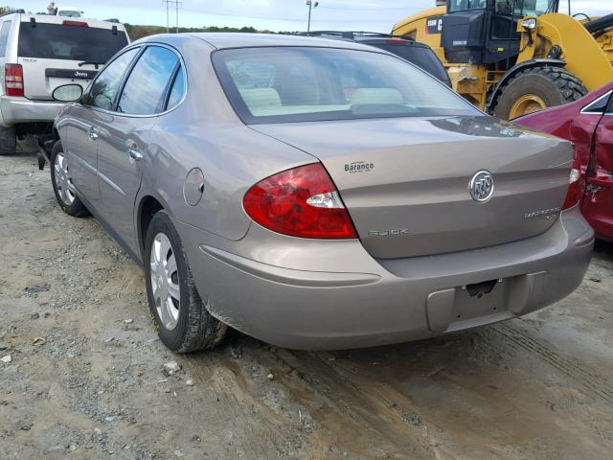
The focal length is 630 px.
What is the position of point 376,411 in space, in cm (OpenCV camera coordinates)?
(31, 81, 279)

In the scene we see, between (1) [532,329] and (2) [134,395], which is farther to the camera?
(1) [532,329]

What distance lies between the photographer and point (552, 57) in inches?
350

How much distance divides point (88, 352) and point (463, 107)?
241 cm

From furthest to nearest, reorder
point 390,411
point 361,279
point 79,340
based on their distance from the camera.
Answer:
1. point 79,340
2. point 390,411
3. point 361,279

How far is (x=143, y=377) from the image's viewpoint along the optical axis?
10.0 ft

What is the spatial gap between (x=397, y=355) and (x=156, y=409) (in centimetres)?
127

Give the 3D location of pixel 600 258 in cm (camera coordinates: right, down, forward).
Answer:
(240, 23, 511)

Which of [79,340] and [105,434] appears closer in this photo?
[105,434]

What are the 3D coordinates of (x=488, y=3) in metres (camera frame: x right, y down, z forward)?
(3.02, -3.76, 10.37)

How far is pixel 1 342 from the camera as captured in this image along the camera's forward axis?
3340mm

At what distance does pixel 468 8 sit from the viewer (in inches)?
423

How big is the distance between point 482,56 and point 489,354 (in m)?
8.40

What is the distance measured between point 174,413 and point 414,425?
1.05 metres

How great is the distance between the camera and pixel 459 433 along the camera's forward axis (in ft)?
8.66

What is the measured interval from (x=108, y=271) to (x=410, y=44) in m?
5.82

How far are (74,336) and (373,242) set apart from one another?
1.92 m

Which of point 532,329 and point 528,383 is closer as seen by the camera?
point 528,383

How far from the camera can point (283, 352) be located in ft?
10.9

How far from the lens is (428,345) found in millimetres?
3424

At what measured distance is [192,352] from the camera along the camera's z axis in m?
3.21

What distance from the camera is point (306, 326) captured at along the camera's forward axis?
2.39m

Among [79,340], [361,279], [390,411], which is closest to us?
[361,279]
